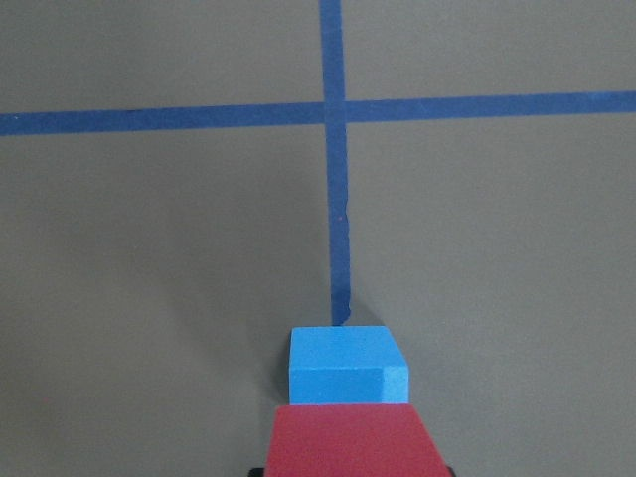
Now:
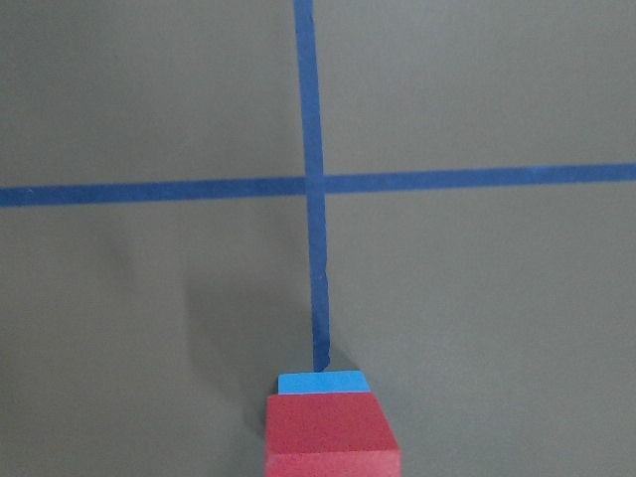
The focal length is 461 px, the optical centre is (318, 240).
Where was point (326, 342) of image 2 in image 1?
[346, 293]
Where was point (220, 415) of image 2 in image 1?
[228, 372]
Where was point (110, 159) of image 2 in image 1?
[103, 81]
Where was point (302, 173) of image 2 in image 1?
[321, 98]
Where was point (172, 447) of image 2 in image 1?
[177, 405]
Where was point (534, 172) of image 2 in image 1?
[591, 98]
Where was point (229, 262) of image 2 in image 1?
[237, 201]
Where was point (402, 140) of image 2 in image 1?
[438, 59]
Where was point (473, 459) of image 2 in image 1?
[510, 427]
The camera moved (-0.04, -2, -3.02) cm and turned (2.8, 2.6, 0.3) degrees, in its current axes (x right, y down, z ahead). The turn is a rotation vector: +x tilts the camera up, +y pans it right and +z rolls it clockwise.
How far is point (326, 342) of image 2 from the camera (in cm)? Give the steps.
Match in image 1: (346, 293)
Lens distortion: small
Corrected for the turn = (346, 293) rotated by (-2.8, -2.6, -0.3) degrees = (325, 316)
Shift in y = 316 − 342 = -26 px
Pixels from centre = 316 − 240 = 76 px
Depth = (focal length × move down − pixels from centre × move ahead) ÷ shift = (461 × (-2) − 76 × (-3.02)) ÷ (-26) = (-922 − (-229.52)) ÷ (-26) = -692.48 ÷ (-26) = 26.6 cm
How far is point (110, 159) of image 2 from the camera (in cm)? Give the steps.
Match in image 1: (103, 81)
Lens distortion: small
Corrected for the turn = (103, 81) rotated by (-2.8, -2.6, -0.3) degrees = (80, 104)
Shift in y = 104 − 159 = -55 px
Pixels from centre = 104 − 240 = -136 px
Depth = (focal length × move down − pixels from centre × move ahead) ÷ shift = (461 × (-2) − (-136) × (-3.02)) ÷ (-55) = (-922 − 410.72) ÷ (-55) = -1332.72 ÷ (-55) = 24.2 cm
